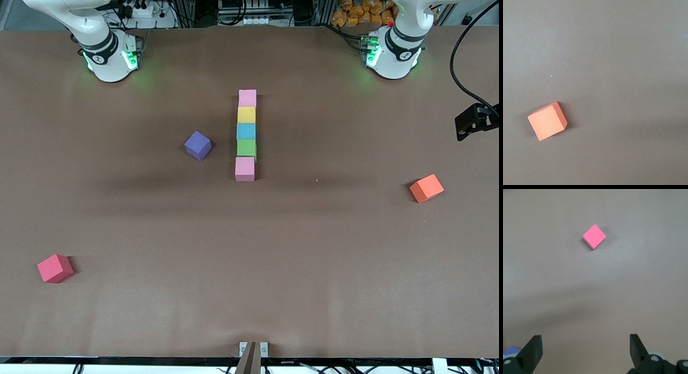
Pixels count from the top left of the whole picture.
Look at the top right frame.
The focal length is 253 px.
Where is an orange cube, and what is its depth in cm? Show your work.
Pixel: (548, 121)
Opposite edges: (533, 129), (563, 113)
Span in pixels = sqrt((563 - 533)^2 + (129 - 113)^2) = 34 px
Actual span ≈ 7.6 cm
Depth = focal length * actual span / span in pixels = 253 * 7.6 / 34 = 56.6 cm
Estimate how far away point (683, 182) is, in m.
0.61
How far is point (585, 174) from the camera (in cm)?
61.0
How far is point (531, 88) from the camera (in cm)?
57.8
